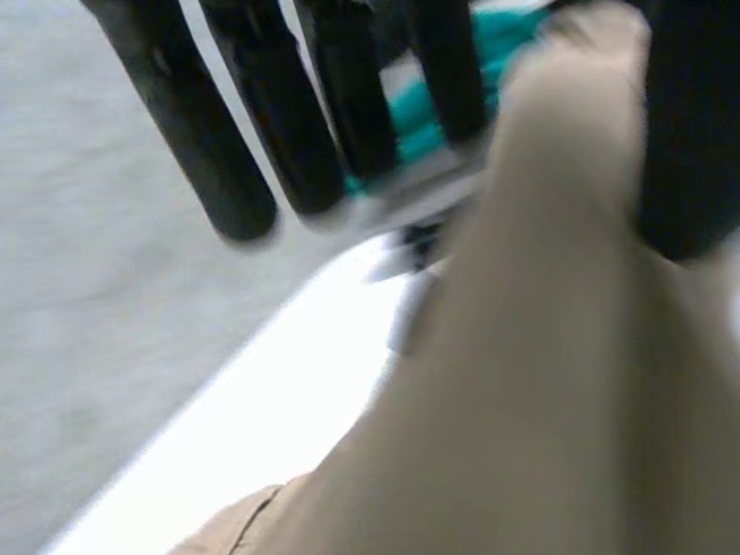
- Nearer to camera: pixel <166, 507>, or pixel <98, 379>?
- Closer: pixel <166, 507>
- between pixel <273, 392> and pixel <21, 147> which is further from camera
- Pixel <21, 147> sits farther back.
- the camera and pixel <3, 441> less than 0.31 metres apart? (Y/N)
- N
